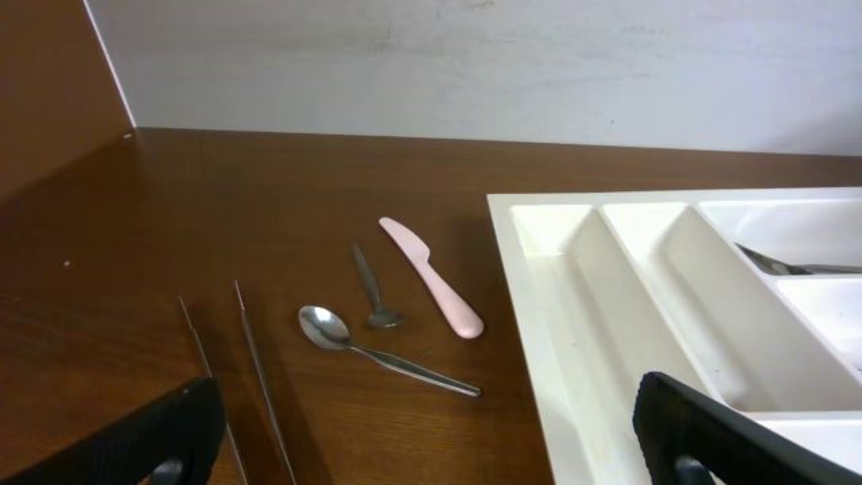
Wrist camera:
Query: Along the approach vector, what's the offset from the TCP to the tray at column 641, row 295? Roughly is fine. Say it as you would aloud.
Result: Eighteen centimetres
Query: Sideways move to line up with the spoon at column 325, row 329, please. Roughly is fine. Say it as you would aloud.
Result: Left eight centimetres
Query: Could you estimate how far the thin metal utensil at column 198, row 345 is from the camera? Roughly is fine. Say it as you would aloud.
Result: Thirty-two centimetres
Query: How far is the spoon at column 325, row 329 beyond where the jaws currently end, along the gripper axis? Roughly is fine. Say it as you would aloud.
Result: Nineteen centimetres
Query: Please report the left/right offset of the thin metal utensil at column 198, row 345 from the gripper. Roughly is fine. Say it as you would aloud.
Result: Left seventeen centimetres
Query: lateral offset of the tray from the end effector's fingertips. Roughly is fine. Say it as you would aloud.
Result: Right fourteen centimetres
